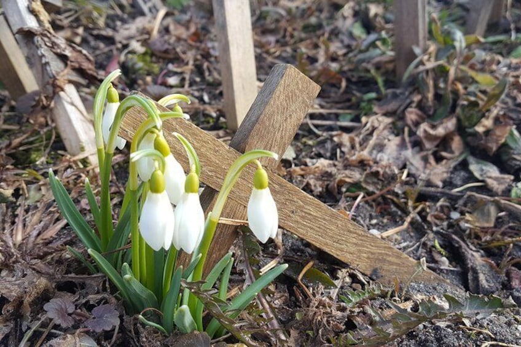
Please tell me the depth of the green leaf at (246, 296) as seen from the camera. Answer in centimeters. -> 30.6
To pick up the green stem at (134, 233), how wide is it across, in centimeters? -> 0.3
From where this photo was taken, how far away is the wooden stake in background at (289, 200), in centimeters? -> 33.2
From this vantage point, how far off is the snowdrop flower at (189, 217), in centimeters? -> 26.1
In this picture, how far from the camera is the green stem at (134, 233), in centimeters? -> 29.3
